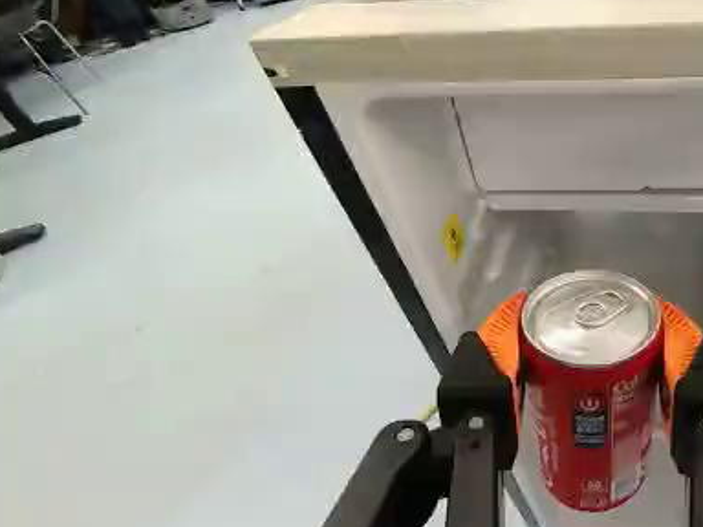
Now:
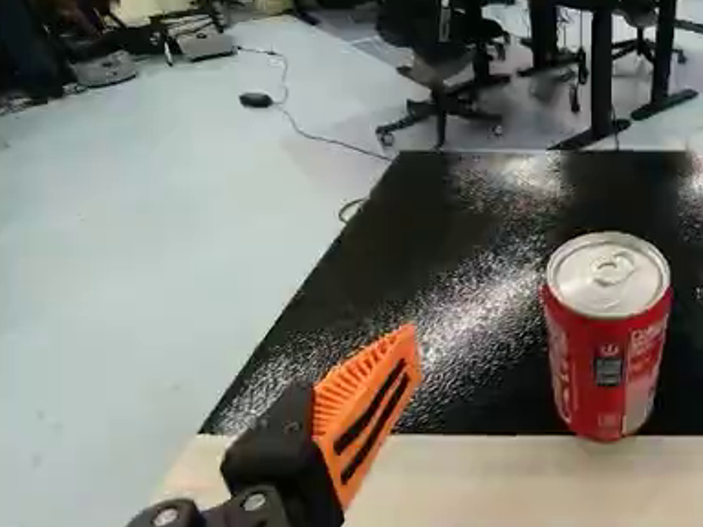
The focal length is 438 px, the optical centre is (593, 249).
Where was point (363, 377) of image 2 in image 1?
moved
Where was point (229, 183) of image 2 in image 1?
hidden
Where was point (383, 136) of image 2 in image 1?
hidden
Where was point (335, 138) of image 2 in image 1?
hidden
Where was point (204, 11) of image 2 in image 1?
out of view
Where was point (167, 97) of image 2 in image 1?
[241, 38]
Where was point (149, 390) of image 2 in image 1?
[240, 274]
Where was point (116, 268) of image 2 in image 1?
[205, 177]
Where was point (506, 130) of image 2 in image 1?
hidden
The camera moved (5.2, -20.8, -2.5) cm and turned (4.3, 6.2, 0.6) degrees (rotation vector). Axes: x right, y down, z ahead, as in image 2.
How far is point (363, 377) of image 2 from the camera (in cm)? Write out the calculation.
Same point in image 1: it moved, so can't triangulate
Depth by eye ~ 14.3 cm
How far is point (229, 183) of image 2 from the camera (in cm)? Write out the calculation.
Same point in image 1: hidden, so can't triangulate
Depth by eye ~ 195.6 cm
